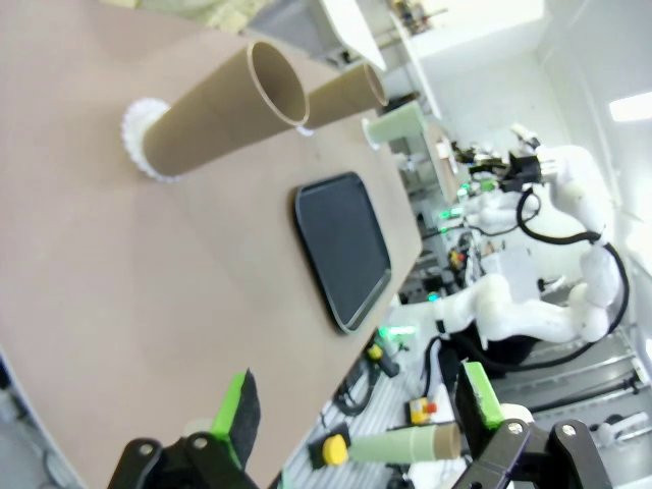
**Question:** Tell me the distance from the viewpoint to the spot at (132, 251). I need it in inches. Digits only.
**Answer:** 12.2

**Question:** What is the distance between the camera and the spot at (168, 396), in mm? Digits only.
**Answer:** 301

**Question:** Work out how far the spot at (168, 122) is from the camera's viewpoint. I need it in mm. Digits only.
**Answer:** 316

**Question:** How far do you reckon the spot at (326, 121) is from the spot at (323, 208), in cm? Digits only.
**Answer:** 17.0

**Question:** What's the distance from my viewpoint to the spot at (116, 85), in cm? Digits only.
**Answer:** 32.3

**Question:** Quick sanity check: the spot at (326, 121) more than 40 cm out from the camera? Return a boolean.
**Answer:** True

